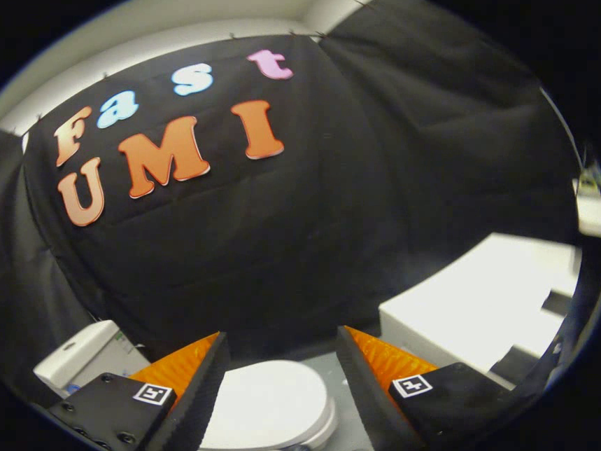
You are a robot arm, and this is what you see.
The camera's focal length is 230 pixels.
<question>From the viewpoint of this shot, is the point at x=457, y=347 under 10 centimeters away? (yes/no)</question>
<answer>no</answer>
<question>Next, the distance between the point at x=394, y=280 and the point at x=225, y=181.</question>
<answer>1007 millimeters</answer>
